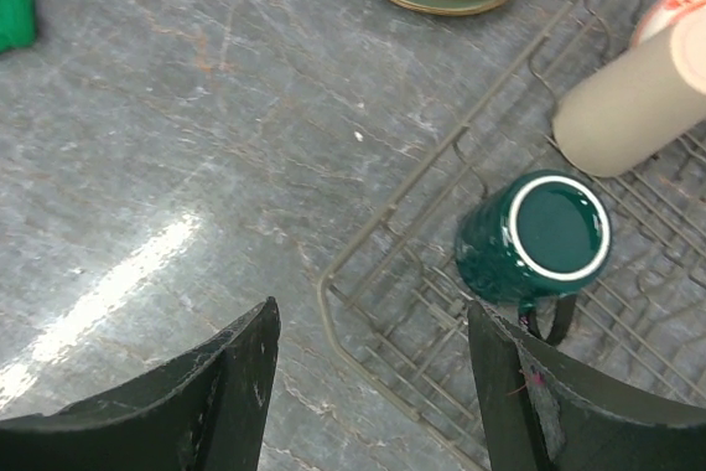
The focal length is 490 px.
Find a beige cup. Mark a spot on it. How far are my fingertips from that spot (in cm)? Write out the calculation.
Where the fingertips would meet: pixel (373, 314), depth ≈ 14.9 cm
Beige cup: pixel (674, 81), depth ≈ 30.2 cm
Ahead = object depth - fingertip depth = 30.2 - 14.9 = 15.3 cm
Right of the fingertips ≈ 18.8 cm
Down from the fingertips ≈ -12.5 cm
Straight-line distance = √(ahead² + right² + down²) = √(15.3² + 18.8² + (-12.5)²) = 27.3 cm
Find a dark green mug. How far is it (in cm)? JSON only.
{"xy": [534, 242], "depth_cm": 30.5}
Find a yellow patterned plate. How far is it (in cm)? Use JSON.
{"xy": [462, 6], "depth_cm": 40.6}
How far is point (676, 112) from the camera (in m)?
0.32
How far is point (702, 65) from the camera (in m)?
0.30
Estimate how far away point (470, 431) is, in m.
0.37
